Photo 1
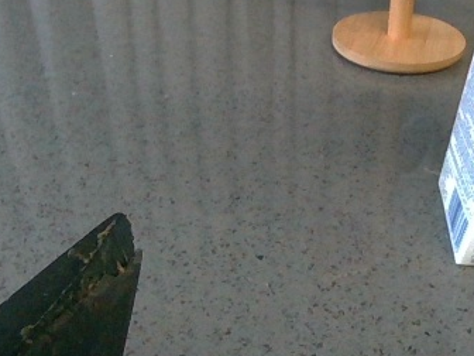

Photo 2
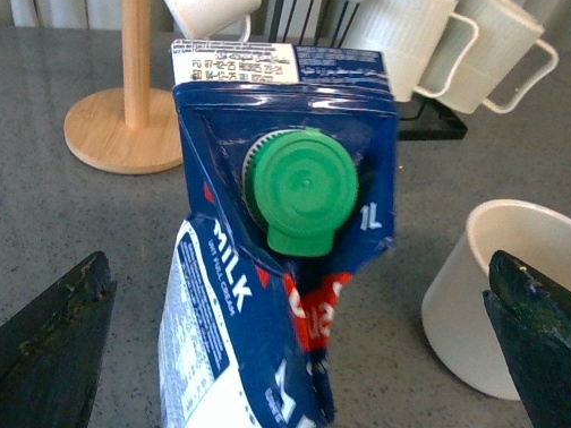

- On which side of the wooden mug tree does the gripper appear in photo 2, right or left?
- right
